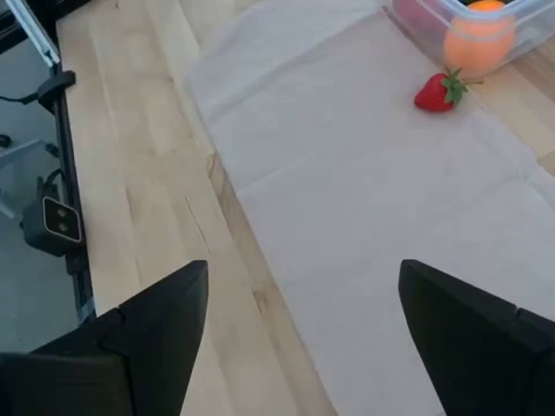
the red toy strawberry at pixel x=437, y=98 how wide 4.0cm
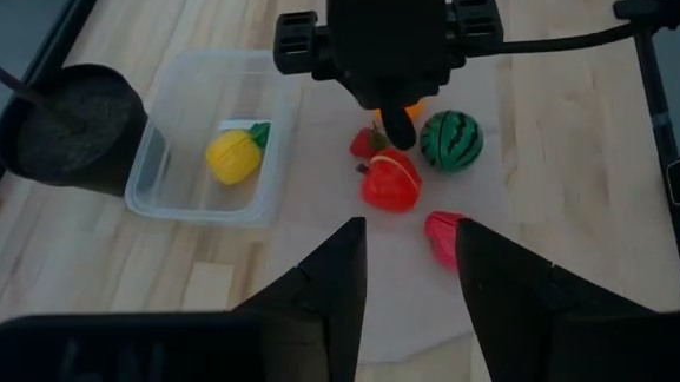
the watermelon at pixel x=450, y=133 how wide 6.0cm
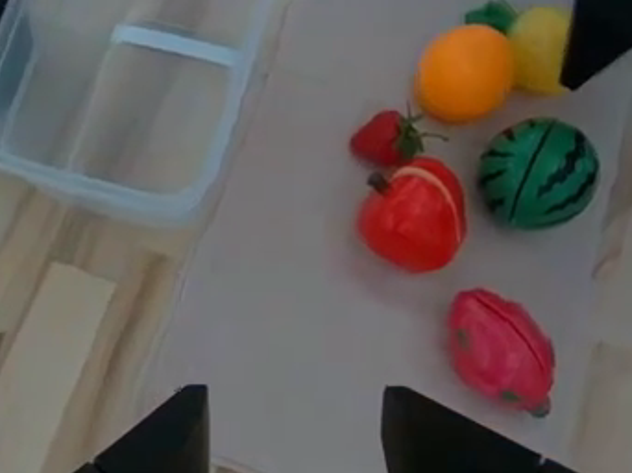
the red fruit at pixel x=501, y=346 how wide 5.7cm
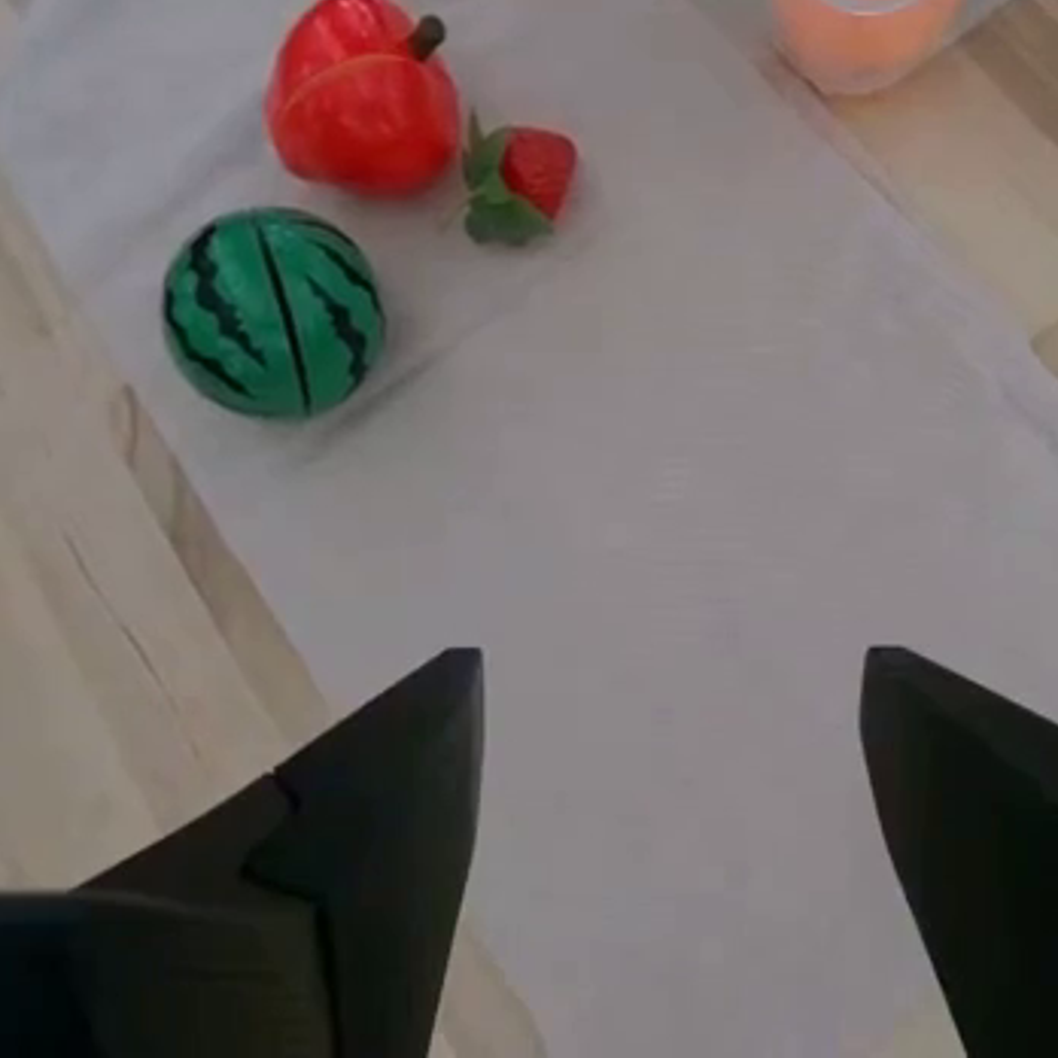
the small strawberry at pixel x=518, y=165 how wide 3.1cm
